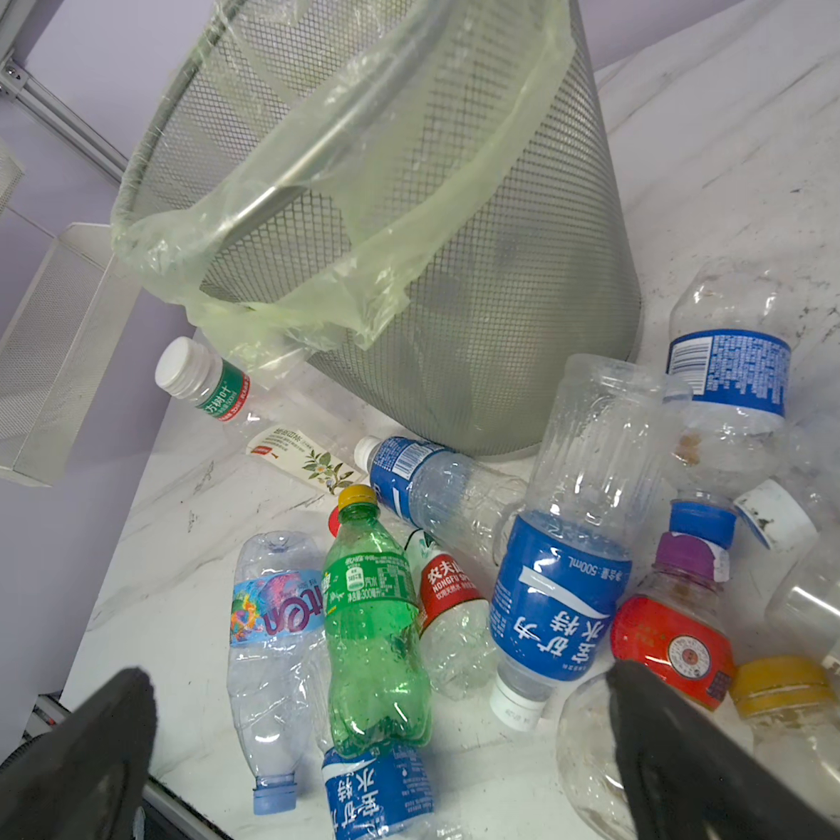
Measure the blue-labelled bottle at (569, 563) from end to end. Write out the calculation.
Real size ≈ 20.8 cm
Edges: (516, 729), (634, 365)
Size in pixels = √((634 - 516)² + (729 - 365)²) = 383 px
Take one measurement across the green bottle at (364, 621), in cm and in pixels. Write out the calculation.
Real size ≈ 5.8 cm
Edges: (325, 623), (417, 619)
Size in pixels = √((417 - 325)² + (623 - 619)²) = 92 px
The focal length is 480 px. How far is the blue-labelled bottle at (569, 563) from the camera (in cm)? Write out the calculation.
Depth = focal length · real size / size in pixels = 480 · 20.8 / 383 = 26.1 cm
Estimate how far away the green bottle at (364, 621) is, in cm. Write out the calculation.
Depth = focal length · real size / size in pixels = 480 · 5.8 / 92 = 30.3 cm
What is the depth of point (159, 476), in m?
0.712
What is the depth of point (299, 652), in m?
0.390
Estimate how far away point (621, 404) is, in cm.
25.2
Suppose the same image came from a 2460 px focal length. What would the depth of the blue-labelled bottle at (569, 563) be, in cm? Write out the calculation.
Depth = focal length · real size / size in pixels = 2460 · 20.8 / 383 = 133.6 cm
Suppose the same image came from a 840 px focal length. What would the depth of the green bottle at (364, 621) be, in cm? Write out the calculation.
Depth = focal length · real size / size in pixels = 840 · 5.8 / 92 = 53.0 cm
